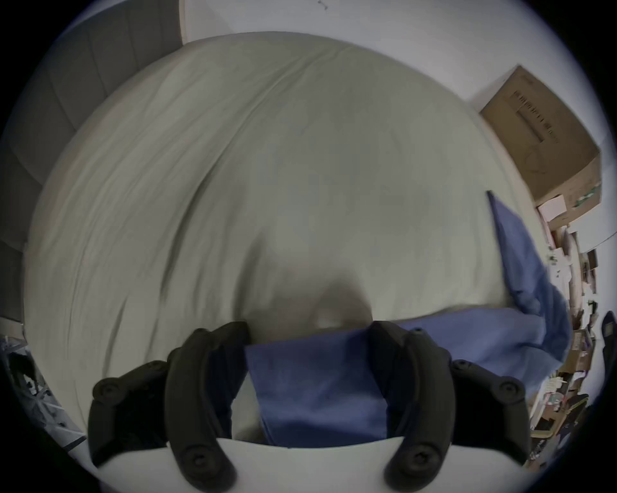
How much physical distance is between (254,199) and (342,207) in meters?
0.052

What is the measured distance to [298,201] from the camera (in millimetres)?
103

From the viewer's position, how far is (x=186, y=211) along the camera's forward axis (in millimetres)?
89

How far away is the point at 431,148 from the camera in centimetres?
15.8

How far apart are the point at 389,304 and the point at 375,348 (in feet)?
0.087

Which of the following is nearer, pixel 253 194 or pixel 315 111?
pixel 253 194

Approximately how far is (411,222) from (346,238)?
0.054 meters

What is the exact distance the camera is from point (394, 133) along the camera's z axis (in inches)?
5.87

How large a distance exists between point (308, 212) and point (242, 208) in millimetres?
37

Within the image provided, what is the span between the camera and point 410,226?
4.45 inches

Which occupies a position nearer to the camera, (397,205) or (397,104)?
(397,205)

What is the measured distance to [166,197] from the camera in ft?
0.292

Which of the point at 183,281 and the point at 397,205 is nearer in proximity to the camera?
the point at 183,281

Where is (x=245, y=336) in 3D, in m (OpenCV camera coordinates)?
(-0.035, 0.049, 0.090)

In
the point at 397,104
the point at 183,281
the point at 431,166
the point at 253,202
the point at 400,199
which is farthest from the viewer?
the point at 397,104

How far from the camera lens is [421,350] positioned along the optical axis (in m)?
0.062

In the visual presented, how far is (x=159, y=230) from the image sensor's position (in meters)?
0.082

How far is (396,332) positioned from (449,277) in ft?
0.219

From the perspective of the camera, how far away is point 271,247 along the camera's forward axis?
0.092 metres

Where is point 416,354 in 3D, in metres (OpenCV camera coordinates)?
(0.046, 0.046, 0.060)

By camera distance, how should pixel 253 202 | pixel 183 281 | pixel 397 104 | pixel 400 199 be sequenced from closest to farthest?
pixel 183 281
pixel 253 202
pixel 400 199
pixel 397 104

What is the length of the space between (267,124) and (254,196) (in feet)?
0.232

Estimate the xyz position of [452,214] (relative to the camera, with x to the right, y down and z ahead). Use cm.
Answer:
(12.8, -2.9, 12.8)
